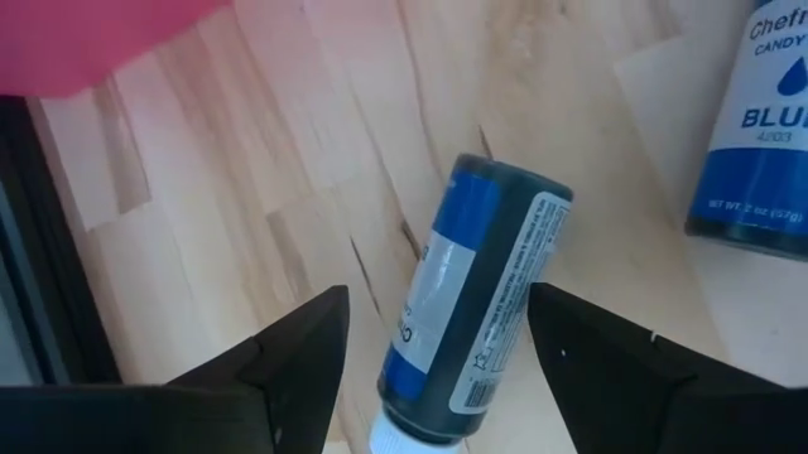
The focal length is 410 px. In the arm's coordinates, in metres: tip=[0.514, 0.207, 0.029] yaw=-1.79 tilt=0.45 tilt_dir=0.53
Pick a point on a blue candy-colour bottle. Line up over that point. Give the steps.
Blue candy-colour bottle: pixel (474, 296)
Going straight down, the gripper lands at: (444, 302)
Offset right in the image ≈ 0.009 m
Offset up in the image ≈ 0.003 m
Image right, in the arm's axes = (cos(yaw), sin(yaw)) = (cos(-1.79), sin(-1.79)) = (-0.217, -0.976)
Image up, in the arm's axes = (-sin(yaw), cos(yaw)) = (0.976, -0.217)
Move = offset right × image right + offset up × image up = 0.009 × (-0.217, -0.976) + 0.003 × (0.976, -0.217) = (0.001, -0.009) m
Target = tip + move = (0.514, 0.207) + (0.001, -0.009) = (0.515, 0.198) m
Length of the move = √(0.001² + (-0.009)²) = 0.009 m
Lined up before the move (within 0.02 m)? 0.009 < 0.02, so yes
